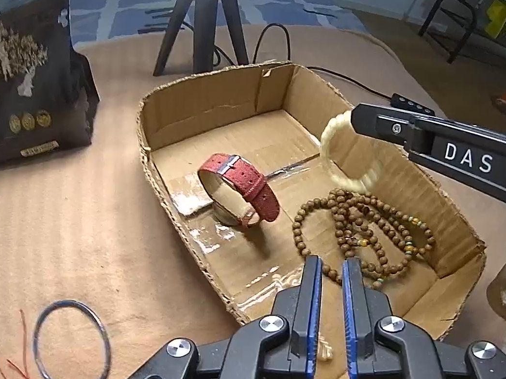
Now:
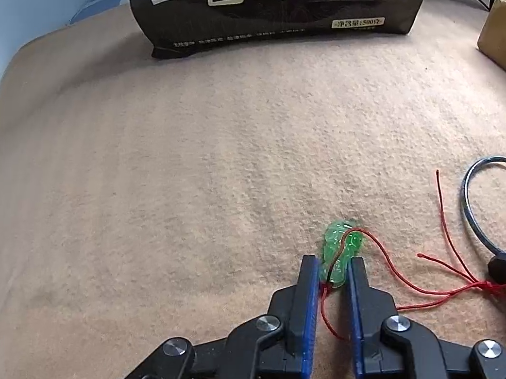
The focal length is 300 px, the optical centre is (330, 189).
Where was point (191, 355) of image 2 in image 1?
on the gripper
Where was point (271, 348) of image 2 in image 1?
on the gripper
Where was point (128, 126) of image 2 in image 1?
out of view
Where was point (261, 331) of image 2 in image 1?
on the gripper
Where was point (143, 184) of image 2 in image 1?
out of view
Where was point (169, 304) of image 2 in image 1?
out of view
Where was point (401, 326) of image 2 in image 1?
on the gripper
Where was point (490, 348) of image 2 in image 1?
on the gripper
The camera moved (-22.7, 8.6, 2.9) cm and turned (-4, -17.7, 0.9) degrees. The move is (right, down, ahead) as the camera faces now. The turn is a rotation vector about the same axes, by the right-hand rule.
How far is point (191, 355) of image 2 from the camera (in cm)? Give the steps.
Same point in image 1: it moves with the camera, so can't triangulate
Depth ≈ 6.4 cm
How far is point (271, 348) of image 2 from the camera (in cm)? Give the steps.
Same point in image 1: it moves with the camera, so can't triangulate
Depth ≈ 7.2 cm
